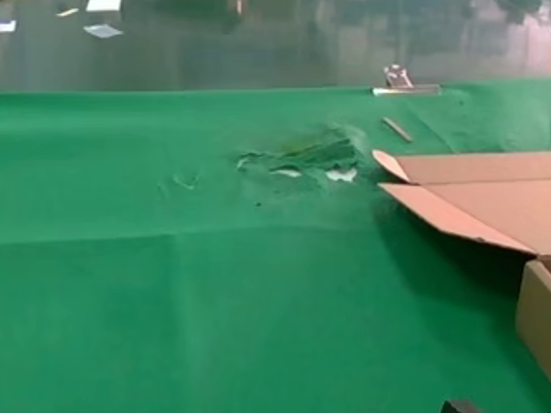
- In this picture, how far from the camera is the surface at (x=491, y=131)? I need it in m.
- Depth: 0.734 m.
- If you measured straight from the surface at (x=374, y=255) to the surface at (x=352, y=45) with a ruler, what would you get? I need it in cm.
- 267.8 cm or so.
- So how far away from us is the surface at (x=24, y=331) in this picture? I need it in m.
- Estimated at 0.424 m.
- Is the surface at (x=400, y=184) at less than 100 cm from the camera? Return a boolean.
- True
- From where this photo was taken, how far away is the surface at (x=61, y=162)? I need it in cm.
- About 61.6 cm.
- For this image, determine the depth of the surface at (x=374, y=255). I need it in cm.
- 51.4 cm.
